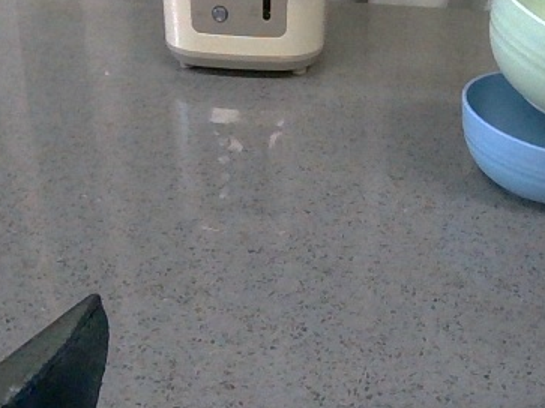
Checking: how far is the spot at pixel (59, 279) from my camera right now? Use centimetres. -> 32.2cm.
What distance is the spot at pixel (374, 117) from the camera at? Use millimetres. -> 494mm.
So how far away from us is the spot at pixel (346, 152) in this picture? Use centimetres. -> 44.4cm.
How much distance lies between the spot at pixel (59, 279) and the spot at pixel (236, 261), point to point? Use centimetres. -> 9.4cm.
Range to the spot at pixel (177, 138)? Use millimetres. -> 458mm.
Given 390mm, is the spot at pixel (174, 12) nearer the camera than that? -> No.
